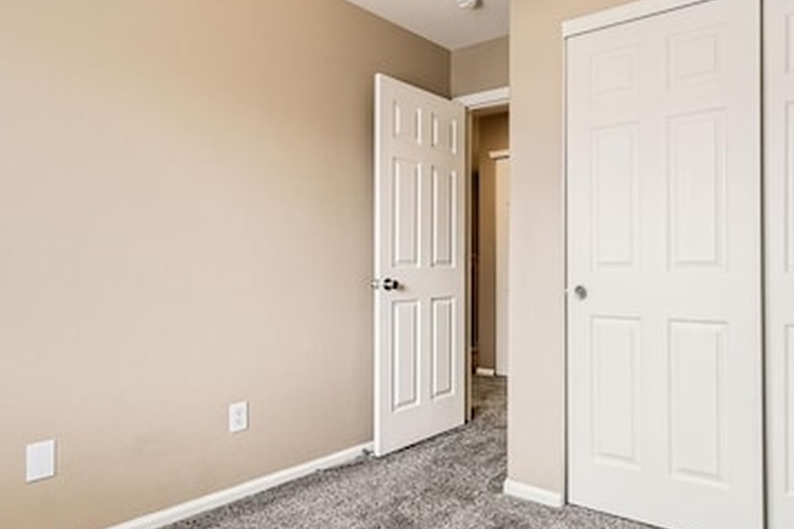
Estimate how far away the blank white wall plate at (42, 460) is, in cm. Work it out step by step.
Endpoints: (40, 440), (40, 481)
True size ≈ 13.5 cm
Size in the image = 481 - 440 = 41 px
Focal length ≈ 560 px
Depth = focal length * true size / size in the image = 560 * 13.5 / 41 = 184.4 cm
